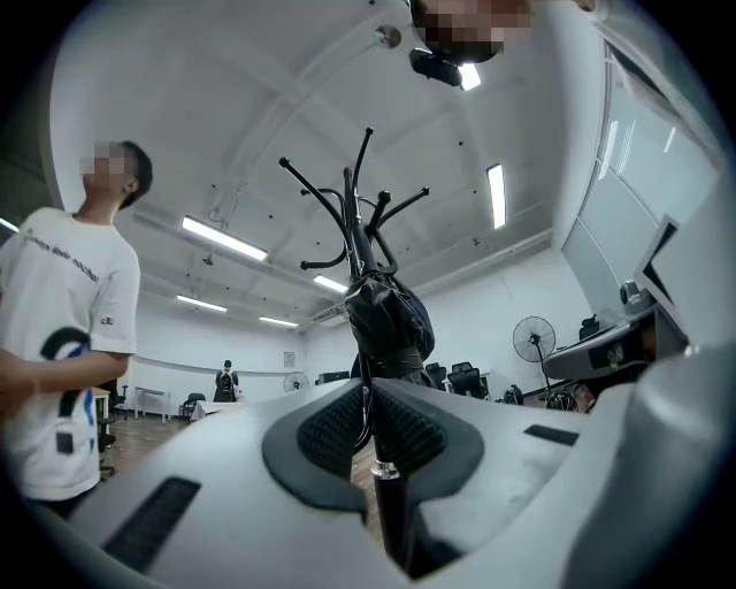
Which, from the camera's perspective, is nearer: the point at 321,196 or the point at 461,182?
the point at 321,196

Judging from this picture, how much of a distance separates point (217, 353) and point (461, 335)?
22.968 feet

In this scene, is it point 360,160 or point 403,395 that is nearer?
point 403,395

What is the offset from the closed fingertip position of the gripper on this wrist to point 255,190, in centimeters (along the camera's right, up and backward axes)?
(-177.0, 169.0, -211.0)

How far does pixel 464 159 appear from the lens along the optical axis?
229.9 cm

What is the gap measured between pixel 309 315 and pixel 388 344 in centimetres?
658.8

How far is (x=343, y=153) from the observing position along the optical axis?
2107 millimetres

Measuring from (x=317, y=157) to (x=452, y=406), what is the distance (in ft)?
9.69

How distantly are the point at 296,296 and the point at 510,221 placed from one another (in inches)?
248.01

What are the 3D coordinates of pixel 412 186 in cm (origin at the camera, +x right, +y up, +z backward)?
(79.6, 192.4, -277.7)

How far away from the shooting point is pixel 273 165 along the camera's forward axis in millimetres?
1987

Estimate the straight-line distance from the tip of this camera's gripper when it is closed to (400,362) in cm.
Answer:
8.5

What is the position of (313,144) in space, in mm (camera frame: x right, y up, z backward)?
(-750, 2070, -1900)

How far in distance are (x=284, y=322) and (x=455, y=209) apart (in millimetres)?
6160

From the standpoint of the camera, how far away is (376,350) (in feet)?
0.61

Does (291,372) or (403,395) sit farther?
(291,372)

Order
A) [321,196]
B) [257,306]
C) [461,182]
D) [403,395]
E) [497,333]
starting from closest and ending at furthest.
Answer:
[403,395], [321,196], [461,182], [497,333], [257,306]

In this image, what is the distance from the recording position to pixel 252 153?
168.9cm

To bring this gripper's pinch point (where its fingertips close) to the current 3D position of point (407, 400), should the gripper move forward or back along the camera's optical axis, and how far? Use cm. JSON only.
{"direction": "back", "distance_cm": 3.3}

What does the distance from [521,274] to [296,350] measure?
24.843 feet

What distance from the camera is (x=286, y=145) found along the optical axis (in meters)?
1.81

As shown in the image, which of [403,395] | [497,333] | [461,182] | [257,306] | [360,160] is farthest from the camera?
[257,306]

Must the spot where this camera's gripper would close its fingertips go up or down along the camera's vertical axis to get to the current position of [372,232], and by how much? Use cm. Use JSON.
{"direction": "up", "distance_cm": 16.0}

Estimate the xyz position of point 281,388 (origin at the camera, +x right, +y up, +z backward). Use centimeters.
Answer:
(-307.8, -335.6, -536.5)

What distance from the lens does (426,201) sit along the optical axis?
3.08 m

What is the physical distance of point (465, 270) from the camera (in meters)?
3.97

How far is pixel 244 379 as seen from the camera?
4.68 metres
